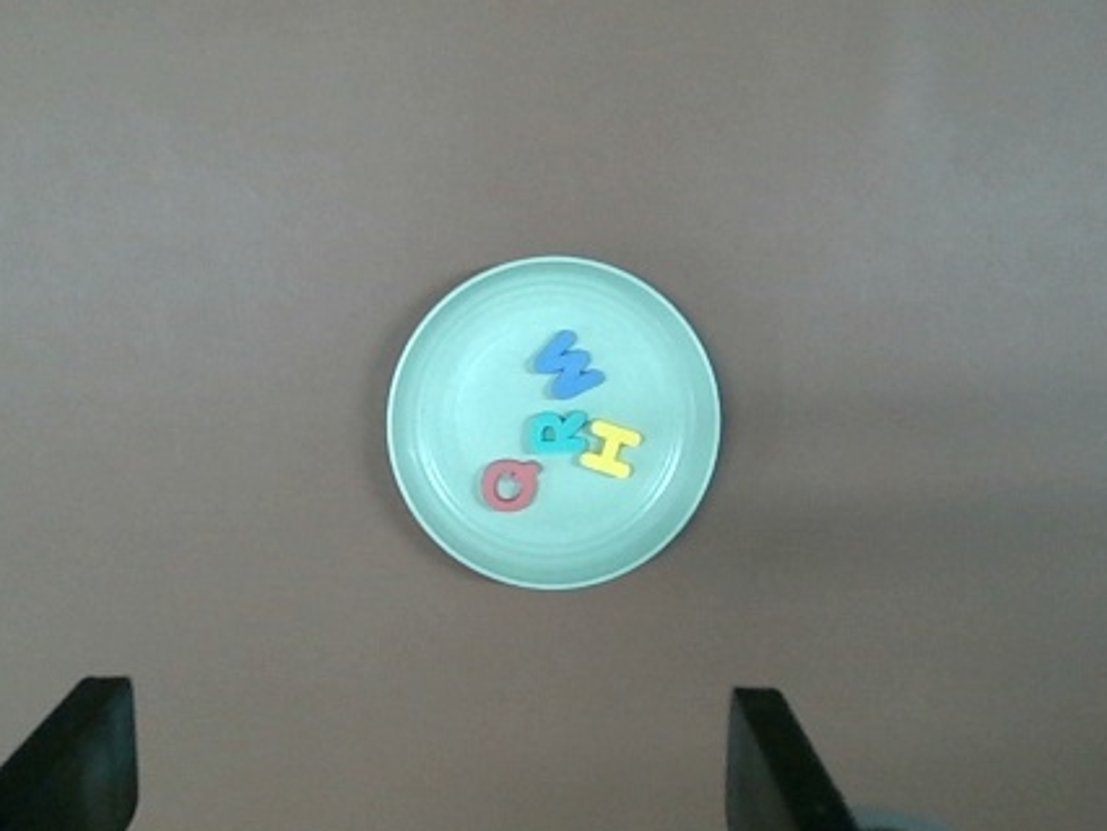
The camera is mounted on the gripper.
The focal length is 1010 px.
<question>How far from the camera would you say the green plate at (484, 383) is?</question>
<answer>~61.8 cm</answer>
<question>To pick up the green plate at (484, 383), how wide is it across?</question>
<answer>~19.8 cm</answer>
